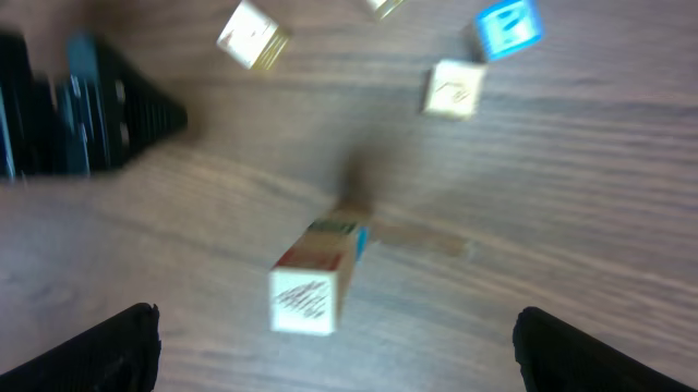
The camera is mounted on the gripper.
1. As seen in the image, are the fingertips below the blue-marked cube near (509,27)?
Yes.
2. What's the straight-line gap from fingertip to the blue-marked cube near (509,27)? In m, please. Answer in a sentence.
The gap between the jaw tips and the blue-marked cube near (509,27) is about 0.200 m.
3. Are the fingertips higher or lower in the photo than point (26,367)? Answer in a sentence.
In the photo, the fingertips appear higher than point (26,367).
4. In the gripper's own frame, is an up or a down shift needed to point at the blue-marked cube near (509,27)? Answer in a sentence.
To aim directly at the blue-marked cube near (509,27), the end effector must shift, in its own frame, up.
